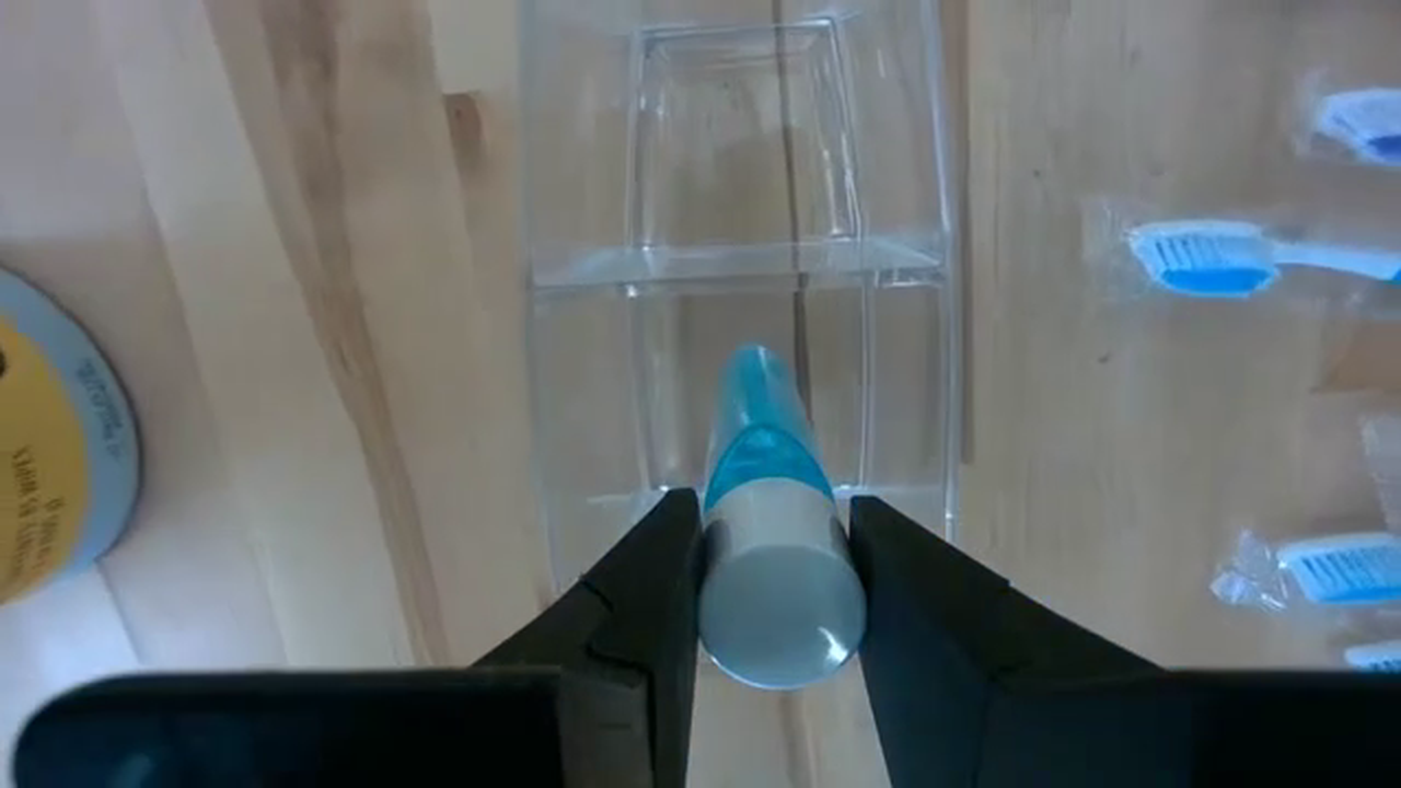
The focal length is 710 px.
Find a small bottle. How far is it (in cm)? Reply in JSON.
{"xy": [780, 592], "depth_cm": 8.6}
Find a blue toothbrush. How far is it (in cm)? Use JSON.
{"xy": [1213, 259], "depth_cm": 18.8}
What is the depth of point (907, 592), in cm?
7.6
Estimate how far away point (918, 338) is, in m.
0.20
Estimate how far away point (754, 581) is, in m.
0.09
